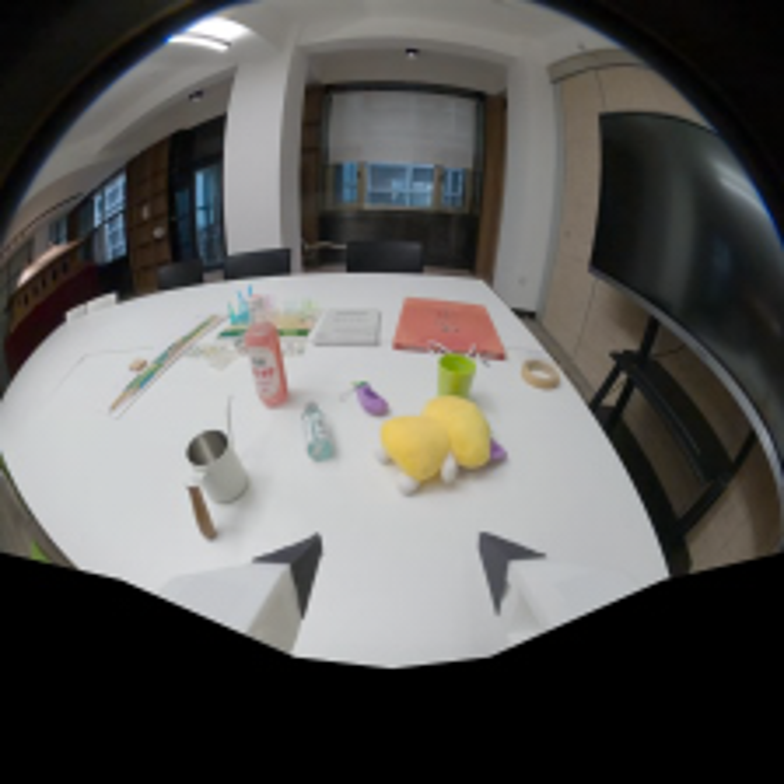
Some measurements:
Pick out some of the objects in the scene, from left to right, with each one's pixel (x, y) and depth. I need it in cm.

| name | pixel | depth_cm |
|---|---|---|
| black chair | [187, 274] | 179.7 |
| black chair | [257, 264] | 158.9 |
| pink bottle | [264, 351] | 50.0 |
| clear plastic bottle | [316, 435] | 46.4 |
| gray notebook | [341, 327] | 85.2 |
| black chair | [362, 257] | 175.0 |
| purple toy eggplant | [365, 393] | 57.5 |
| red folder | [421, 323] | 88.3 |
| yellow plush toy | [449, 435] | 43.1 |
| green cup | [456, 372] | 53.3 |
| tape roll | [544, 376] | 68.8 |

